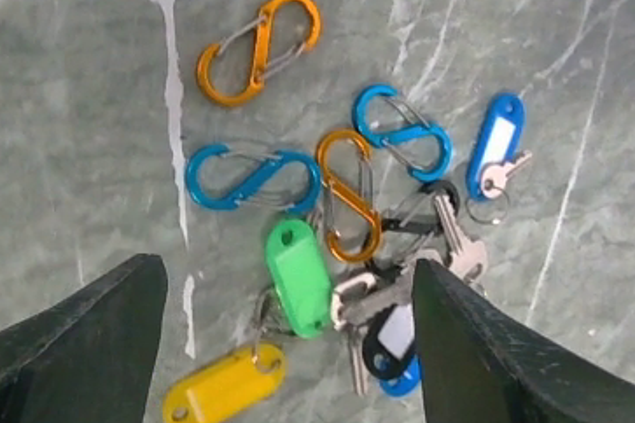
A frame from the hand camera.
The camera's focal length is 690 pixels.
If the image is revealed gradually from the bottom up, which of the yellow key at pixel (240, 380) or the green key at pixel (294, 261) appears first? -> the yellow key
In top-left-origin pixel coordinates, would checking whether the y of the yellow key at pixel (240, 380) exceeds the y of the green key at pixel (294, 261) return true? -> yes
